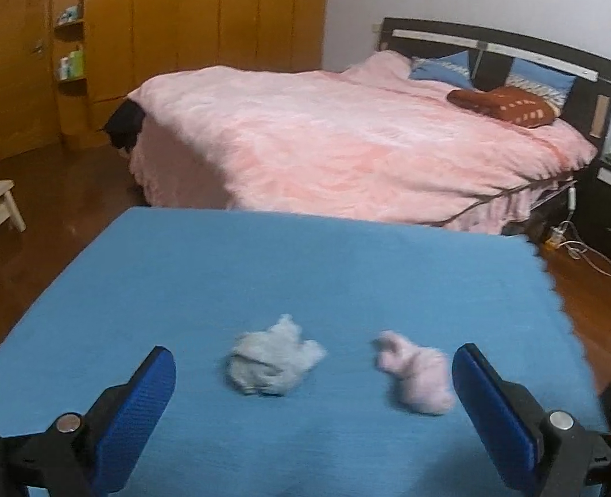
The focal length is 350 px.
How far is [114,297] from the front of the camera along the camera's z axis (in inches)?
12.66

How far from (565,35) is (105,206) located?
9.182 feet

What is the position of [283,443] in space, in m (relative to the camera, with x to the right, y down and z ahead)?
(-0.015, 0.132, 0.212)

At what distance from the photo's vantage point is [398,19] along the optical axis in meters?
2.34

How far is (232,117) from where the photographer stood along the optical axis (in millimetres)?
700

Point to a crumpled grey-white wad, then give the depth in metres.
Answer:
(270, 363), 0.224 metres

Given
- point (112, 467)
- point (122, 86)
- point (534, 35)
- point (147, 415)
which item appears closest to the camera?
point (112, 467)

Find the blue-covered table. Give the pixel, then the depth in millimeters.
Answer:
(313,270), 377 millimeters

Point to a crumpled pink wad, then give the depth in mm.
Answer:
(414,379), 228 mm

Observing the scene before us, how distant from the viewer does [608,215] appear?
128.0 centimetres

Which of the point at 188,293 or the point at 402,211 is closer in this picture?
the point at 188,293

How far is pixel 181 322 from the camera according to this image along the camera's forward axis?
302 millimetres

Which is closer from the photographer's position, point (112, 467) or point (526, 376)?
point (112, 467)

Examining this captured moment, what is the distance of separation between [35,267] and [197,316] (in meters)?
1.31

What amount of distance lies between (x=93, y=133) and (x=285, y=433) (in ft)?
9.91

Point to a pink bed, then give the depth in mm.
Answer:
(360, 138), 702 mm

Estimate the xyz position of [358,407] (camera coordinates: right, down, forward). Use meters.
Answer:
(0.038, 0.117, 0.239)

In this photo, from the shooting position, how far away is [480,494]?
171mm

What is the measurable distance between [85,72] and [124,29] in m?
0.46

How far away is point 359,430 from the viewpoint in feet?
0.73

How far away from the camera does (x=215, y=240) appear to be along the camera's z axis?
0.42m
